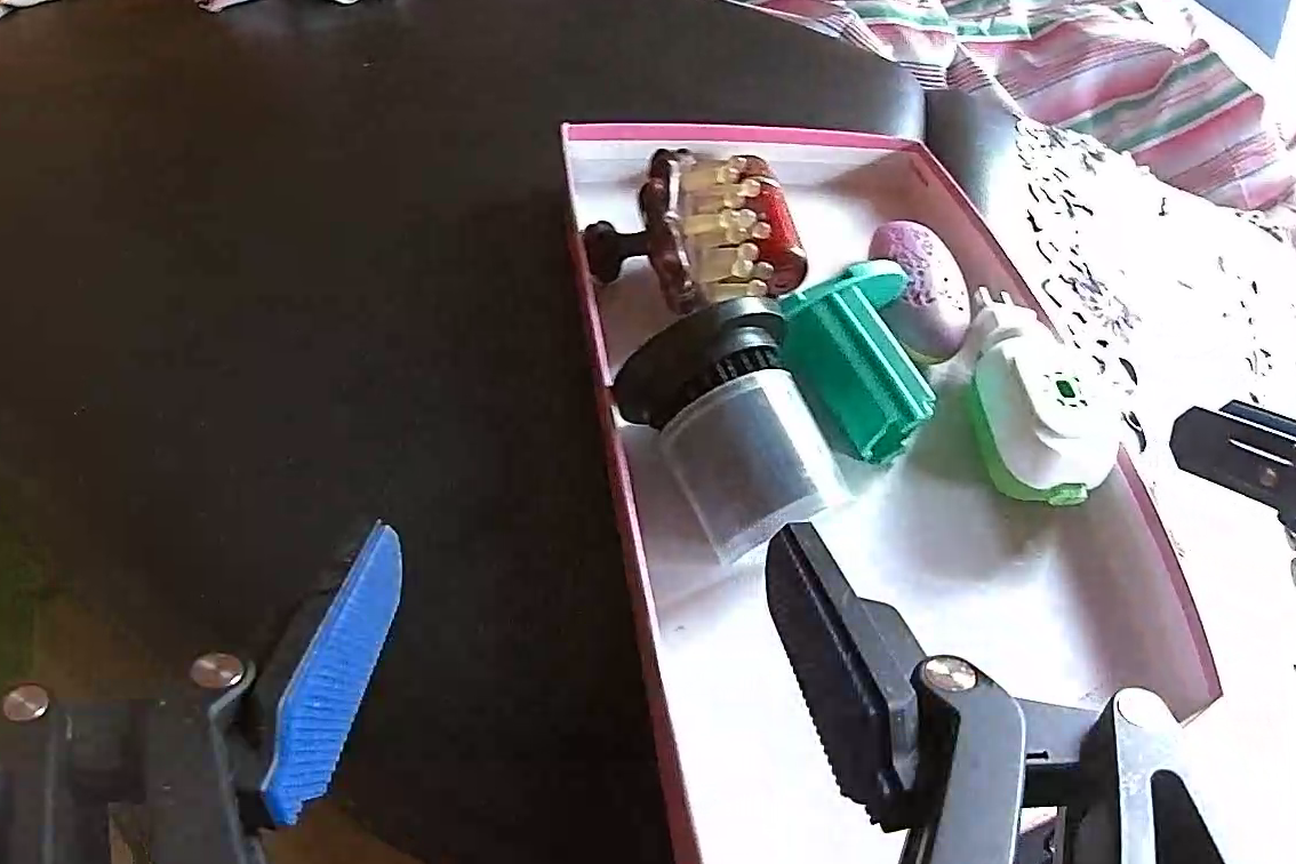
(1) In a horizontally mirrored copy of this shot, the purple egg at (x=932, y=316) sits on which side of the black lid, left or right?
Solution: left
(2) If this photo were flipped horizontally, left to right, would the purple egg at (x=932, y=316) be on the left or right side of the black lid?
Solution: left
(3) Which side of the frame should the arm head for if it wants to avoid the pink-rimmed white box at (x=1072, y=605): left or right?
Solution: left
